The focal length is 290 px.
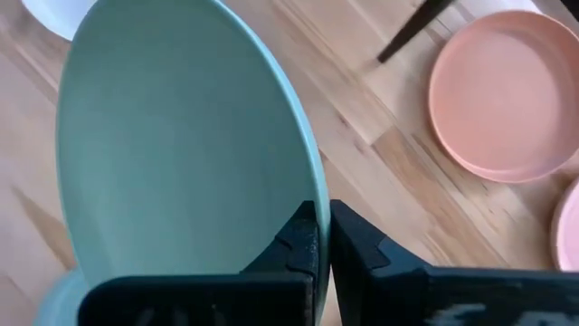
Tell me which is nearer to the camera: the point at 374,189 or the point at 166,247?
the point at 166,247

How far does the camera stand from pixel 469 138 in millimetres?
333

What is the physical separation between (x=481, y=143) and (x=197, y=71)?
0.327 meters

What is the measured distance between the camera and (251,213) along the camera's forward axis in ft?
0.457

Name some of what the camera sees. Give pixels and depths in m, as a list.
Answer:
- green plate (172, 155): 0.160 m

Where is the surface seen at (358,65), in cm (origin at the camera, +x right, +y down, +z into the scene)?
(7.1, -11.0, 32.9)

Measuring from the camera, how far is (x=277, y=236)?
0.245 feet

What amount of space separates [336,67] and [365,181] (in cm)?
13.2

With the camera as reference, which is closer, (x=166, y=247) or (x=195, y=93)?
(x=195, y=93)

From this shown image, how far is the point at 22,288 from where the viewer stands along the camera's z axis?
0.324m

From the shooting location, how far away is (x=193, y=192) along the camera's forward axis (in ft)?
0.522

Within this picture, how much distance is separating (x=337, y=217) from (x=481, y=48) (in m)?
0.347

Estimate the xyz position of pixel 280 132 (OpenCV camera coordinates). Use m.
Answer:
(-0.006, -0.012, 0.114)

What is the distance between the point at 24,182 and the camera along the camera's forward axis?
323 millimetres

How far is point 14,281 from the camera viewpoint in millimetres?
324

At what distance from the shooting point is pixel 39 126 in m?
0.322

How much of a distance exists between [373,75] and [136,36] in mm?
254

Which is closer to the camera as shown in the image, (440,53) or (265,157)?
(265,157)
